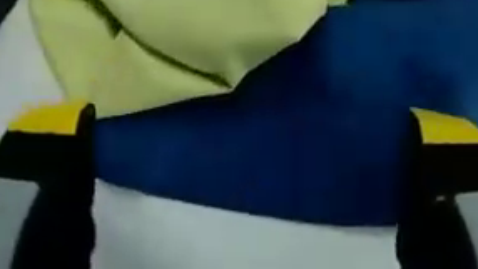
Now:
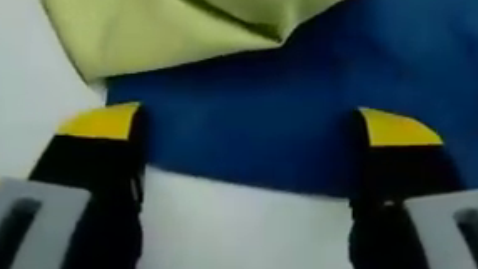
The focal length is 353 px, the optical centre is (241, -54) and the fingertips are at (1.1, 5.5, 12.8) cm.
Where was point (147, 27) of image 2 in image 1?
[126, 77]
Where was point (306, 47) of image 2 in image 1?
[263, 88]
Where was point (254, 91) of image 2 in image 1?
[217, 127]
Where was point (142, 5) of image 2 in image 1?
[121, 59]
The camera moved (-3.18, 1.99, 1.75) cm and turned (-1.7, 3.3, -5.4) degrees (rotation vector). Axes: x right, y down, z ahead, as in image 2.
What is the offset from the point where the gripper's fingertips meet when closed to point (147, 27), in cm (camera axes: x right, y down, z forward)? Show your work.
In image 1: (126, 77)
Lens distortion: too large to triangulate
Estimated depth ≈ 13.4 cm
Right of the camera ≈ -3.7 cm
Down from the camera ≈ 3.2 cm
From the fingertips = (right, down, depth) - fingertips = (-3.7, 3.2, 13.4) - (1.1, 5.5, 12.8) = (-4.8, -2.3, 0.6) cm
Is that point where the fingertips would close? no
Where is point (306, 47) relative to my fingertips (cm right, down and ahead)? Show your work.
In image 1: (263, 88)
Lens distortion: small
Corrected for the turn = (263, 88) rotated by (1.7, -3.3, 5.4) degrees = (230, 76)
Disparity in x = 230 - 306 = -76 px
Pixels from centre = 230 - 241 = -11 px
Depth = (focal length * move right - pixels from centre * move ahead) / disparity = (353 * (-3.18) - (-11) * 1.75) / (-76) = (-1122.54 - (-19.25)) / (-76) = -1103.29 / (-76) = 14.5 cm
Right of the camera ≈ 2.8 cm
Down from the camera ≈ 4.3 cm
From the fingertips = (right, down, depth) - fingertips = (2.8, 4.3, 14.5) - (1.1, 5.5, 12.8) = (1.7, -1.2, 1.7) cm
Is that point where the fingertips would close? no
